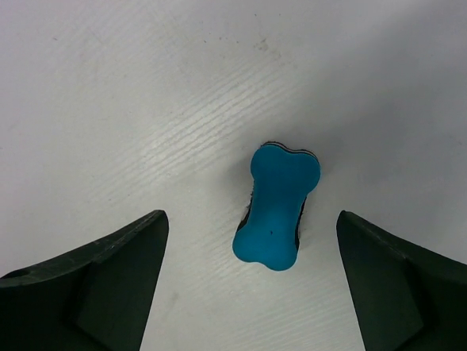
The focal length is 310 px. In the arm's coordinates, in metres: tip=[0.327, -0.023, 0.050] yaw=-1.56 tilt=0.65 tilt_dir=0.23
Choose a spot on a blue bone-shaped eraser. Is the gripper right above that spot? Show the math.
Blue bone-shaped eraser: at (277, 210)
Where the gripper would land: (253, 197)
Gap right in the image ≈ 0.014 m
Gap up in the image ≈ -0.007 m
Image right, in the arm's axes = (cos(yaw), sin(yaw)) = (cos(-1.56), sin(-1.56)) = (0.011, -1.000)
Image up, in the arm's axes = (-sin(yaw), cos(yaw)) = (1.000, 0.011)
Move = gap right × image right + gap up × image up = 0.014 × (0.011, -1.000) + (-0.007) × (1.000, 0.011) = (-0.007, -0.014) m
Target = tip + move = (0.327, -0.023) + (-0.007, -0.014) = (0.320, -0.037) m
Length of the move = √((-0.007)² + (-0.014)²) = 0.016 m
Lined up (within 0.02 m)? 0.016 < 0.02, so yes
